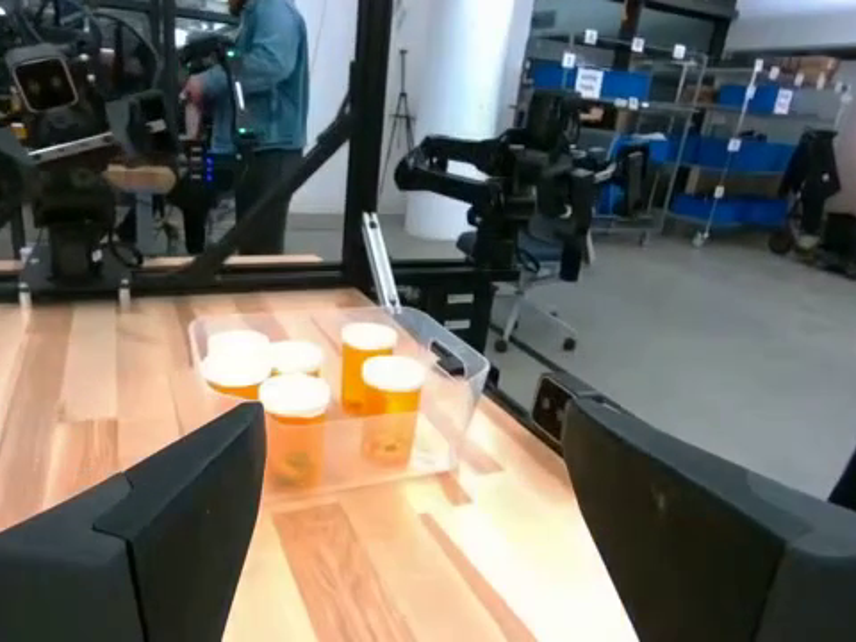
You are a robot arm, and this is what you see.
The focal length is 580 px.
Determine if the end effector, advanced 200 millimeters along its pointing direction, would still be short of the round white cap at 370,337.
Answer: yes
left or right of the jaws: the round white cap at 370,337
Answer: left
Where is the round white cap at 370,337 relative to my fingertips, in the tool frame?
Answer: left: 10 millimeters, down: 112 millimeters, forward: 340 millimeters
